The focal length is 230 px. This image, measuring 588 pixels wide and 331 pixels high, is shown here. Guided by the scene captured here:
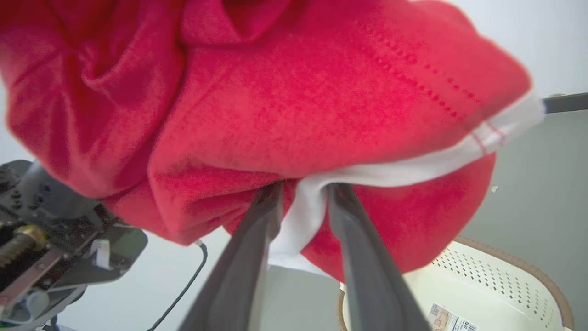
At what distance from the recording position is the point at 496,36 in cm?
44.5

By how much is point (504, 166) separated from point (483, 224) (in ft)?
0.570

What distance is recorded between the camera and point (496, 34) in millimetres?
443

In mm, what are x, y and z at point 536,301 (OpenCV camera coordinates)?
(343, 192, 299)

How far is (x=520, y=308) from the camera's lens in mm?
339

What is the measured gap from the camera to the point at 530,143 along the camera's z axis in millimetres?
537

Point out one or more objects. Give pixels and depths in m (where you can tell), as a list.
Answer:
- clothing [298,91]
- basket [505,276]: 0.319 m

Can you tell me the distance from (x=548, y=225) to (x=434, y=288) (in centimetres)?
24.9

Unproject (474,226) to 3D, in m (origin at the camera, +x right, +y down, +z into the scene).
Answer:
(0.409, 0.140, 0.503)

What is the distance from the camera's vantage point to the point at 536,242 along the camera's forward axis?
0.410 meters

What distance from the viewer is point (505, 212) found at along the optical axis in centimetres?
48.3

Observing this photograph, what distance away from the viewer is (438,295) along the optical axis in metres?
0.448

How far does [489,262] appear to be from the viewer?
1.062 ft
